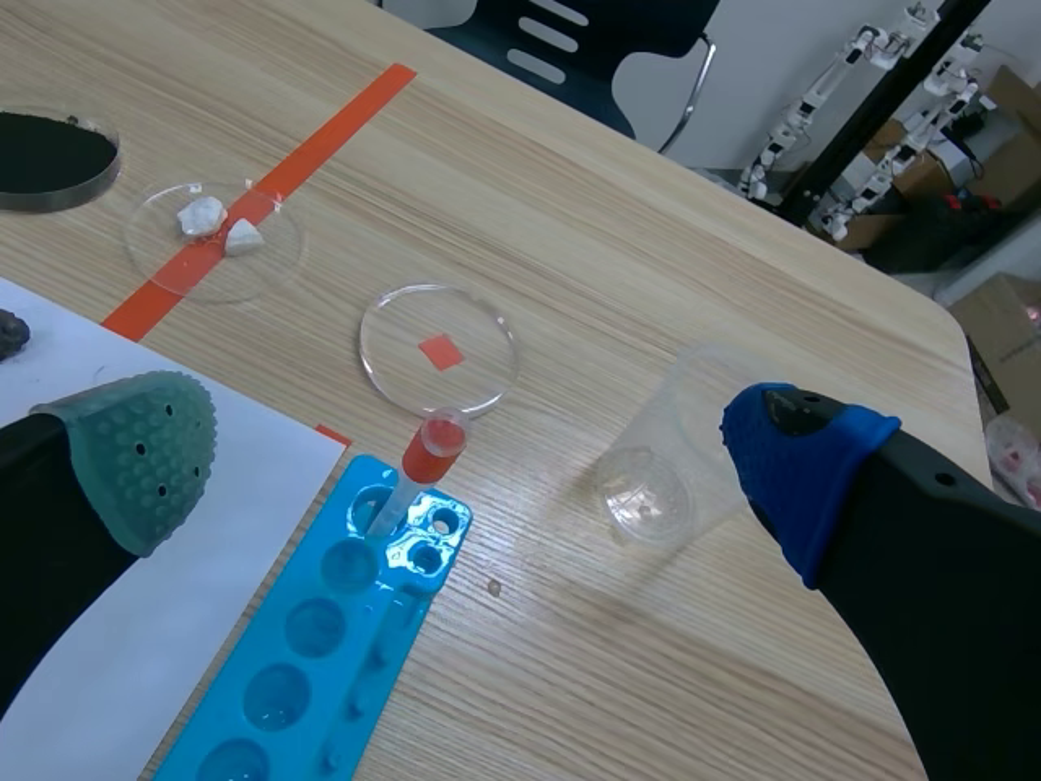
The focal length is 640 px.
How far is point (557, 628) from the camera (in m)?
0.300
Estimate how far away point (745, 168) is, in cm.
172.0
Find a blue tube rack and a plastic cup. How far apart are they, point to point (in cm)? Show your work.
Blue tube rack: pixel (324, 651), depth ≈ 20.3 cm
Plastic cup: pixel (661, 472), depth ≈ 30.5 cm
Difference in the image plane ≈ 13.6 cm
Depth difference = 30.5 − 20.3 = 10.2 cm
Total distance = √(difference in the image plane² + depth difference²) = √(13.6² + 10.2²) = 17.0 cm
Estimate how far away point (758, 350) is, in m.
0.451
